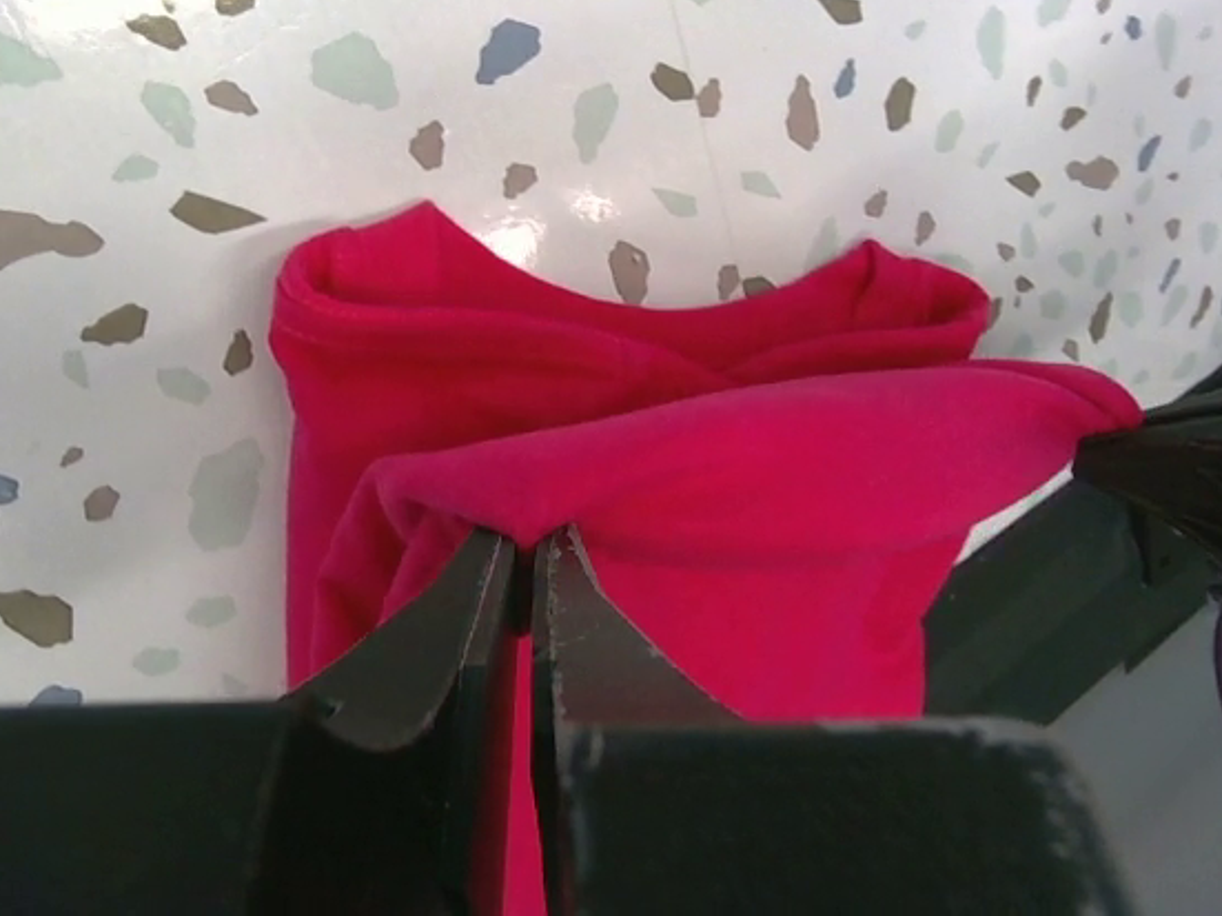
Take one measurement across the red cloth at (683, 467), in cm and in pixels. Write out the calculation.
True size ~ 18.9 cm
Edge pixels: (296, 438), (1022, 494)
Size in the image = sqrt((1022 - 296)**2 + (494 - 438)**2) = 728 px
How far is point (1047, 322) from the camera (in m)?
0.329
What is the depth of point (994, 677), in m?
0.360
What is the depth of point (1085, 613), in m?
0.382
